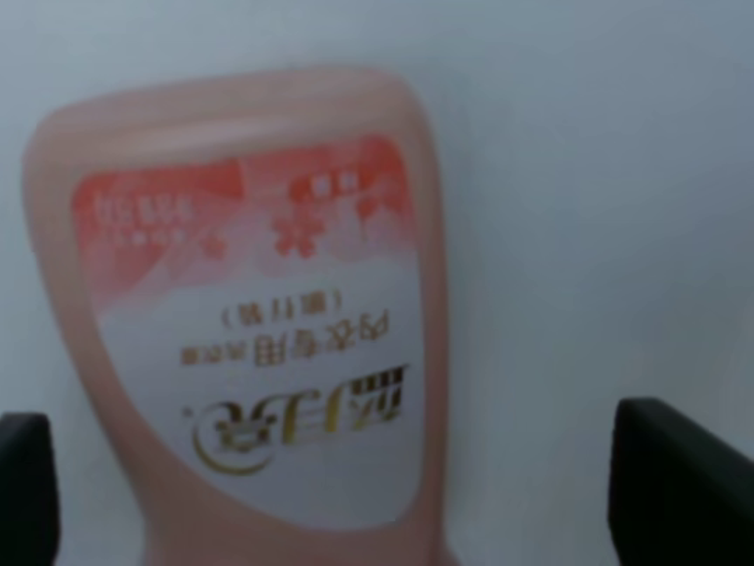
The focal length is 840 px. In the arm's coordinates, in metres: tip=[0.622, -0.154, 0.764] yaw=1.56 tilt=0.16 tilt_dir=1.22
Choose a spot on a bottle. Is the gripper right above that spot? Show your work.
Bottle: at (238, 230)
Going straight down, the gripper lands at: (293, 307)
Offset right in the picture: about -0.011 m
Offset up in the picture: about 0.032 m
Picture right, in the arm's axes = (cos(yaw), sin(yaw)) = (cos(1.56), sin(1.56)) = (0.011, 1.000)
Picture up, in the arm's axes = (-sin(yaw), cos(yaw)) = (-1.000, 0.011)
Move = offset right * picture right + offset up * picture up = -0.011 * (0.011, 1.000) + 0.032 * (-1.000, 0.011) = (-0.032, -0.011) m
Target = tip + move = (0.622, -0.154) + (-0.032, -0.011) = (0.590, -0.165) m
Distance to move = sqrt((-0.032)^2 + (-0.011)^2) = 0.034 m
Lined up (within 0.02 m)? 0.034 >= 0.02, so no
